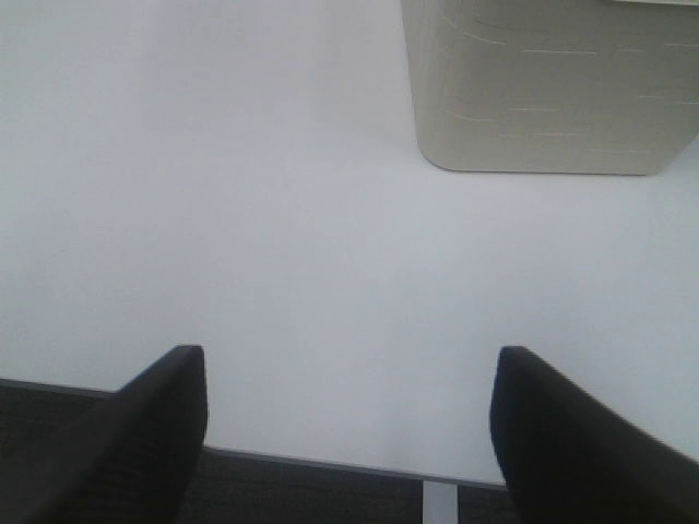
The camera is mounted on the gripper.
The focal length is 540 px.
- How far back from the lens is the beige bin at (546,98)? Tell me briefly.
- It's about 0.379 meters away.
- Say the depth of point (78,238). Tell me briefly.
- The camera is 0.400 meters from point (78,238).
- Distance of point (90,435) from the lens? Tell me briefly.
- 0.081 meters, roughly.
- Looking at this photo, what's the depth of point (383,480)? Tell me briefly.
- 0.323 meters, roughly.
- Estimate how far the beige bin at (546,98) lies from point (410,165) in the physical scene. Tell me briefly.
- roughly 0.127 meters
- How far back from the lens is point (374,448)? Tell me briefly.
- It's roughly 0.323 meters from the lens.
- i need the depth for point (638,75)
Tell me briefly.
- I'd estimate 0.359 meters.
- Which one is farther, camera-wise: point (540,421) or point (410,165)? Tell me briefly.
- Looks like point (410,165).
